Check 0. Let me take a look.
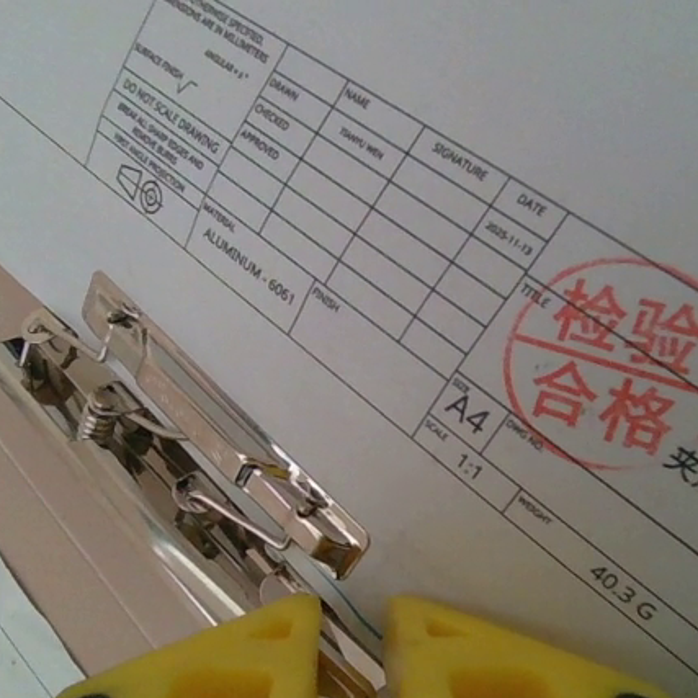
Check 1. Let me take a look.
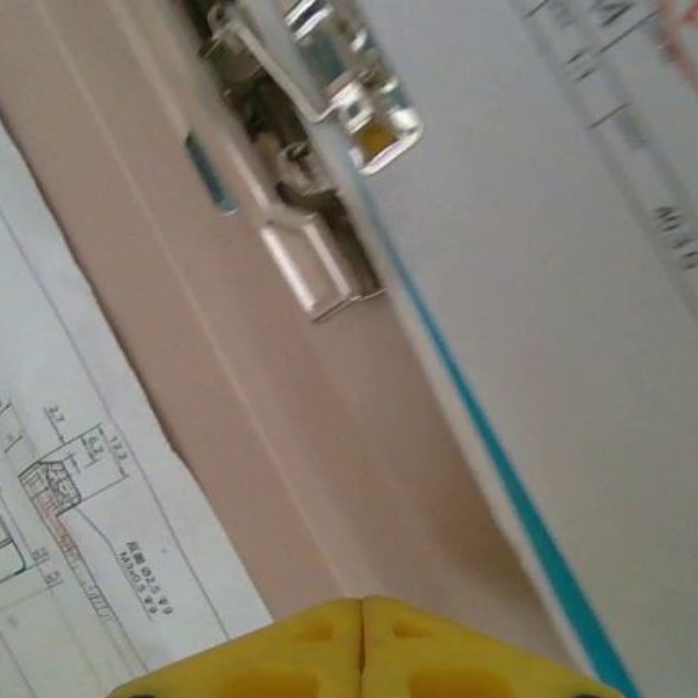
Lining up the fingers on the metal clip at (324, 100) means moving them 0.6 centimeters left and 6.9 centimeters up.
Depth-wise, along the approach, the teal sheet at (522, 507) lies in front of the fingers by 1.2 centimeters.
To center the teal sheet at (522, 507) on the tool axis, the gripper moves 2.4 centimeters right and 1.3 centimeters up.
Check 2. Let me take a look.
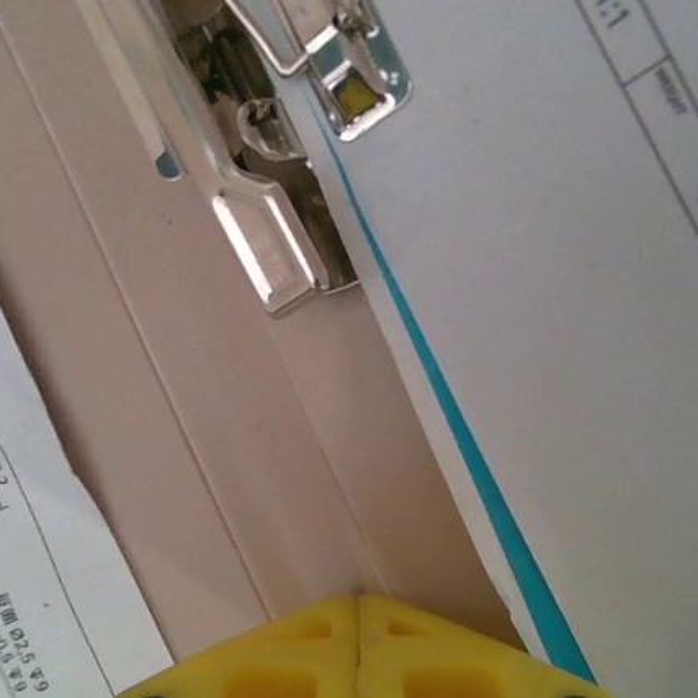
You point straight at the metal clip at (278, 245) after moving 1.2 centimeters left and 5.3 centimeters up.
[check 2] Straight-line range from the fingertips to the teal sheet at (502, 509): 3.0 centimeters.
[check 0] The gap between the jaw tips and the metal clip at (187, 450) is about 4.1 centimeters.
